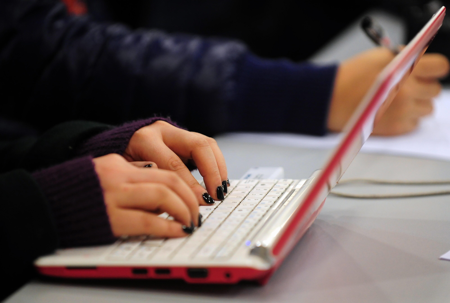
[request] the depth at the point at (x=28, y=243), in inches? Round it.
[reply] Roughly 13 inches.
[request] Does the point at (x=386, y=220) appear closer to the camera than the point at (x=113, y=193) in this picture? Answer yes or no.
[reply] No.
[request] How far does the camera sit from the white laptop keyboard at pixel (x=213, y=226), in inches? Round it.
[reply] Roughly 14 inches.
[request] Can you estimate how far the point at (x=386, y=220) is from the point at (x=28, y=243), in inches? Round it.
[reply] Roughly 10 inches.
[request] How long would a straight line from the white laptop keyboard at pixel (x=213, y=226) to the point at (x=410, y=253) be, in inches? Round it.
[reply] Roughly 5 inches.
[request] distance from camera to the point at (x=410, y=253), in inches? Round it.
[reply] Roughly 14 inches.
